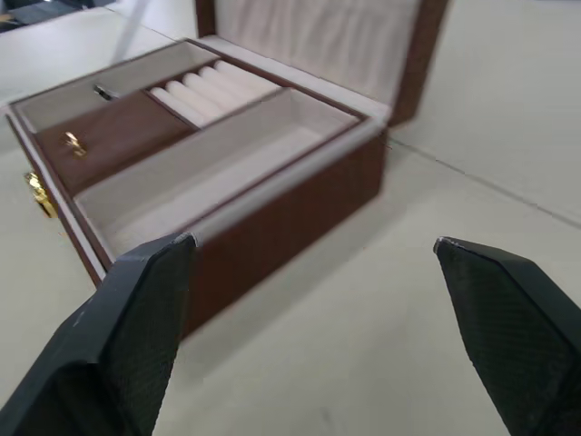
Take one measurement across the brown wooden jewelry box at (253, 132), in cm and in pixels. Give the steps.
Physical size ≈ 20.8 cm
Endpoints: (70, 235), (438, 29)
Size in the image = √((438 − 70)² + (235 − 29)²) = 422 px
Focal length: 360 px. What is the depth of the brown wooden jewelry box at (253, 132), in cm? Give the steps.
Distance from the camera = focal length × physical size / size in the image = 360 × 20.8 / 422 = 17.7 cm
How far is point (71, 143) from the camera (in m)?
0.21
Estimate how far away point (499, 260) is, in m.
0.07
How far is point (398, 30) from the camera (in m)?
0.20
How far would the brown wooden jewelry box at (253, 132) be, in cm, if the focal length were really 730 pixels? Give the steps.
Distance from the camera = focal length × physical size / size in the image = 730 × 20.8 / 422 = 36.0 cm
